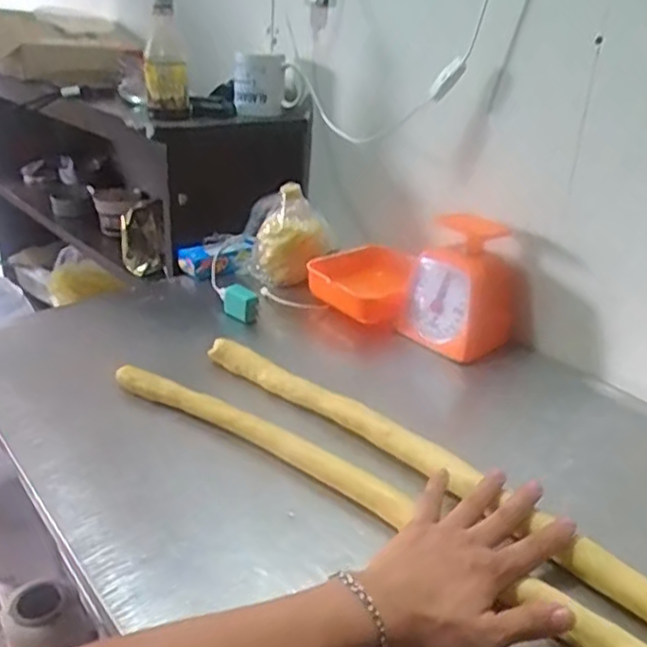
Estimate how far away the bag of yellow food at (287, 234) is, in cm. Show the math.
Edge pixels: (290, 182), (290, 286)
True span ~ 15.9 cm
Span in the image = 286 - 182 = 104 px
Focal length ~ 670 px
Depth = focal length * true span / span in the image = 670 * 15.9 / 104 = 102.4 cm
